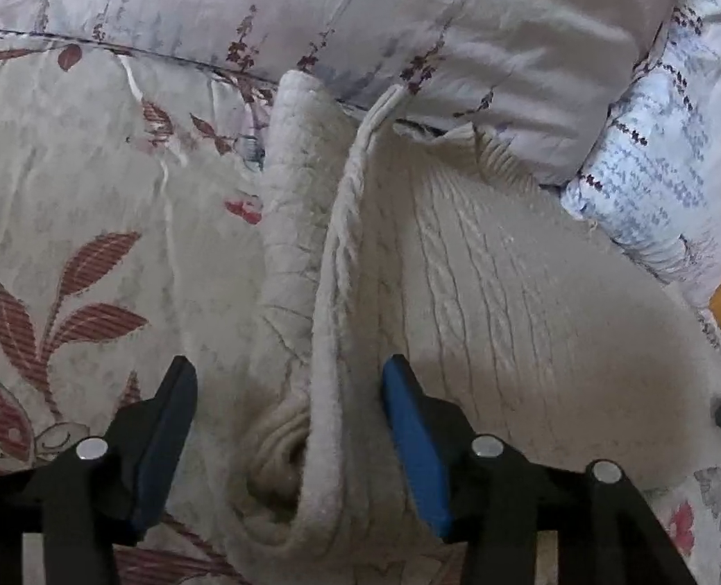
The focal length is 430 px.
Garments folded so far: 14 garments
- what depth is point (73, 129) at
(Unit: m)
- about 0.141m
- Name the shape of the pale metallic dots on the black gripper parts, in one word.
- Round
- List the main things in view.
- Cream cable-knit fabric, floral bedding, pillows, gripper fingers
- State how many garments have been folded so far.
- So far, 14 garments have been folded.
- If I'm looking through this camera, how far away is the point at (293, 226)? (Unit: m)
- about 0.149m
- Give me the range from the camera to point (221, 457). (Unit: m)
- about 0.111m
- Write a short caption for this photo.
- Gripper over cream knitwear on a bed
